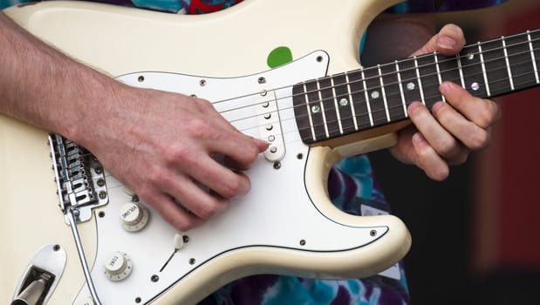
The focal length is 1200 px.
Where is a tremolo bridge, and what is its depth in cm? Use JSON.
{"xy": [77, 178], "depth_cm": 110.6}
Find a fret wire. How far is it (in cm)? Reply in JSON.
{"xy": [309, 112], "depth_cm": 109.2}
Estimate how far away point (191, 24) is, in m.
1.142
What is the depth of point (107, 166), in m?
1.090
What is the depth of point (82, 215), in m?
1.098
